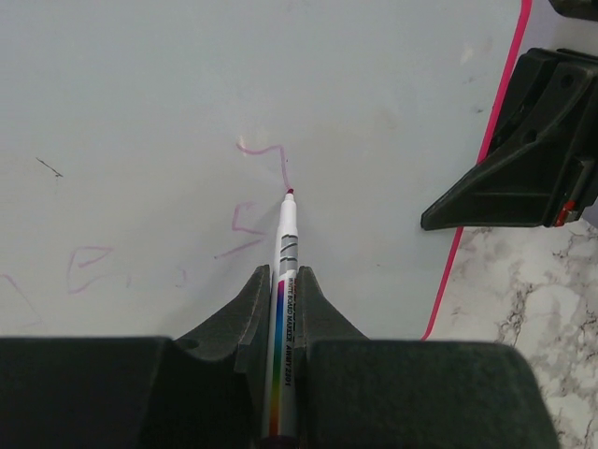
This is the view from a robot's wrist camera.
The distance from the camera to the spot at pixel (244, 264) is 8 inches.
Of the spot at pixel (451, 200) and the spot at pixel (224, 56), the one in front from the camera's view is the spot at pixel (224, 56).
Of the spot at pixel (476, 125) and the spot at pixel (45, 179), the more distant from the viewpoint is the spot at pixel (476, 125).
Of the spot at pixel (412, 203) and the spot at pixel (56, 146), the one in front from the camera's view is the spot at pixel (56, 146).
